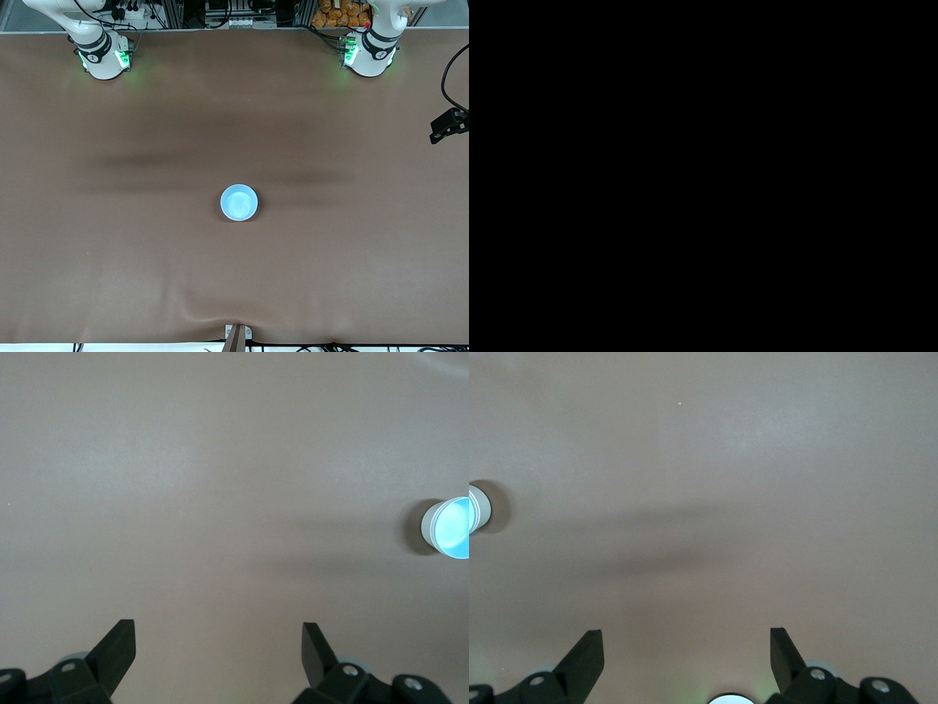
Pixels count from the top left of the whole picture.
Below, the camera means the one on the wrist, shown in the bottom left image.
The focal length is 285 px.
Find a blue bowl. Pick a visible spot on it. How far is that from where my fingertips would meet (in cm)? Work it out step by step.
Where the fingertips would meet: at (218, 638), depth ~ 16.4 cm
Blue bowl: at (451, 528), depth ~ 55.9 cm
Ahead = object depth - fingertip depth = 55.9 - 16.4 = 39.5 cm
Right of the fingertips ~ 43.8 cm
Down from the fingertips ~ -6.8 cm
Total distance = sqrt(ahead**2 + right**2 + down**2) = sqrt(39.5**2 + 43.8**2 + (-6.8)**2) = 59.4 cm
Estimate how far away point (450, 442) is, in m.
0.57
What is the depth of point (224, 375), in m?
0.55
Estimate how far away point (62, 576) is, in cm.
58.9
